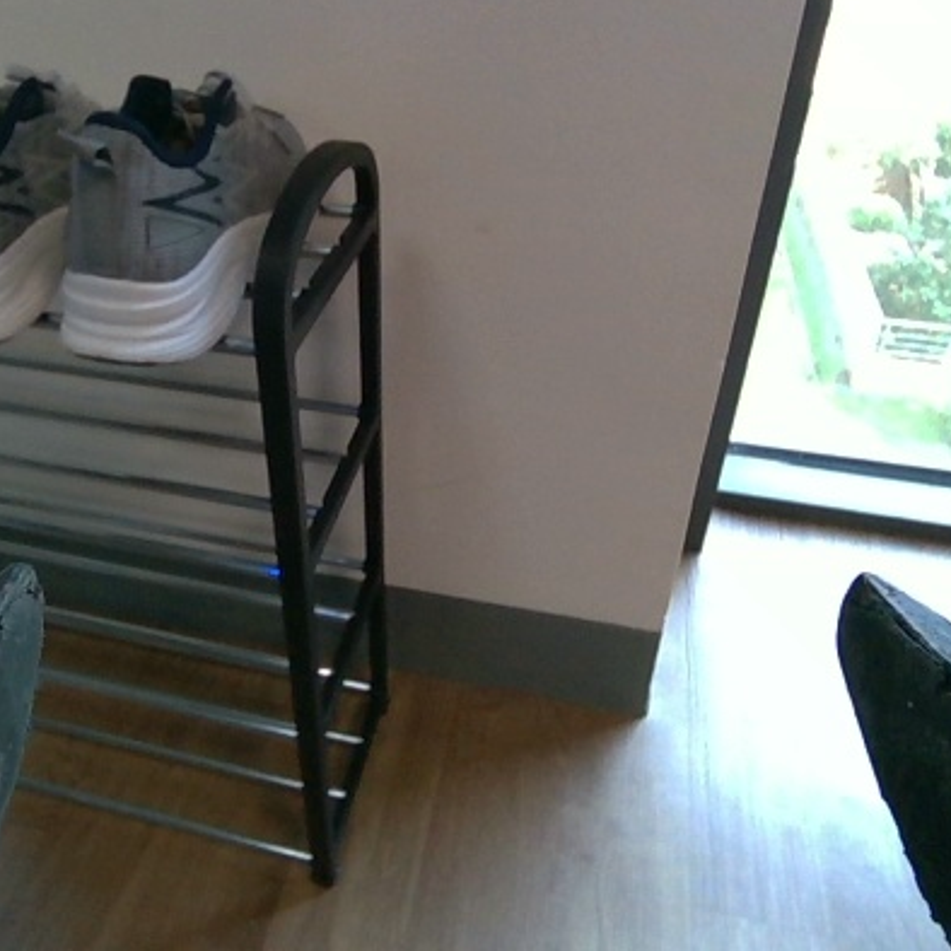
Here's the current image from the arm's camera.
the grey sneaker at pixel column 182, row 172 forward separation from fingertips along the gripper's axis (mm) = 364
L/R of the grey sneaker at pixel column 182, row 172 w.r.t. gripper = left
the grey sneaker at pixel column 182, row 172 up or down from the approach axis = down
